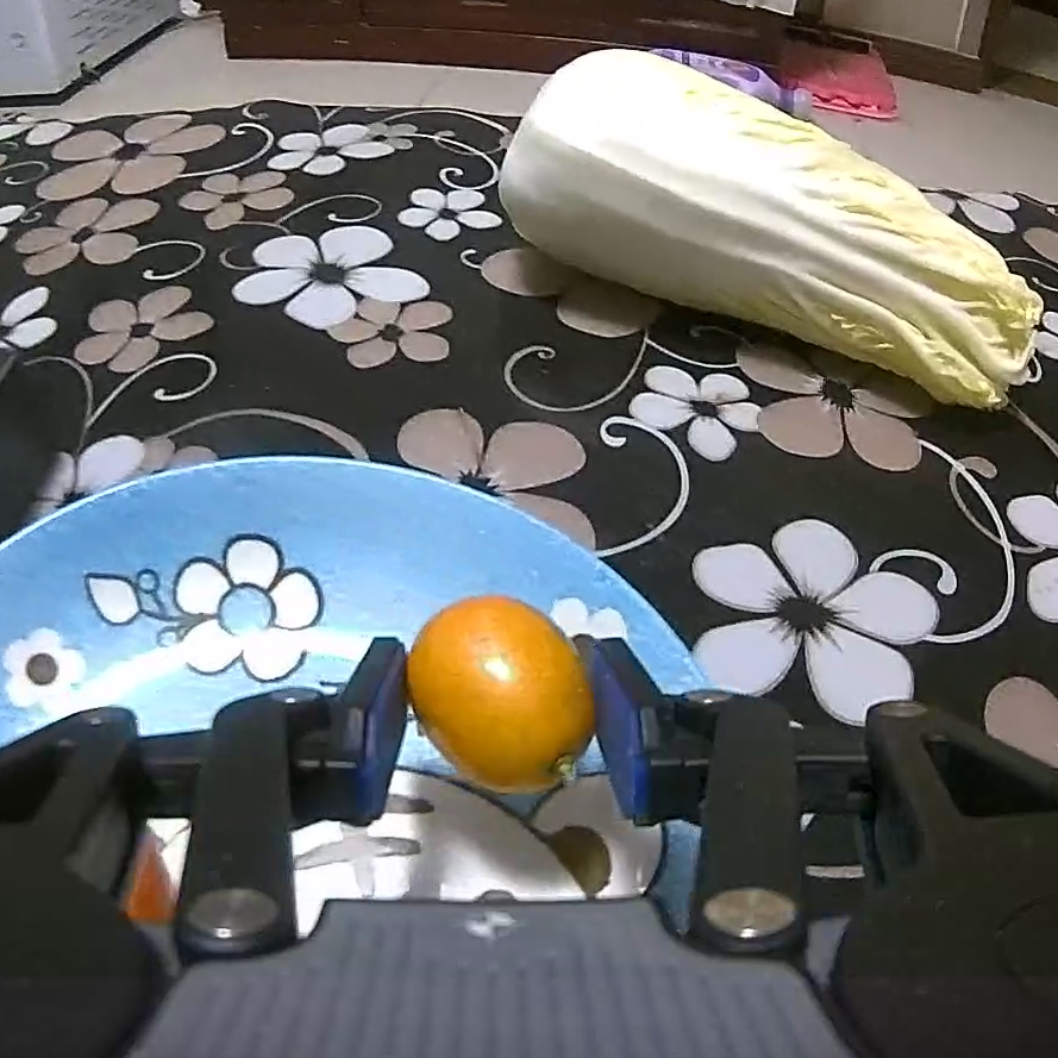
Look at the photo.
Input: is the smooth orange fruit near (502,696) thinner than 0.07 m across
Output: Yes
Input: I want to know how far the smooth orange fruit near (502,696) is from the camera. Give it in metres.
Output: Maybe 0.130 m.
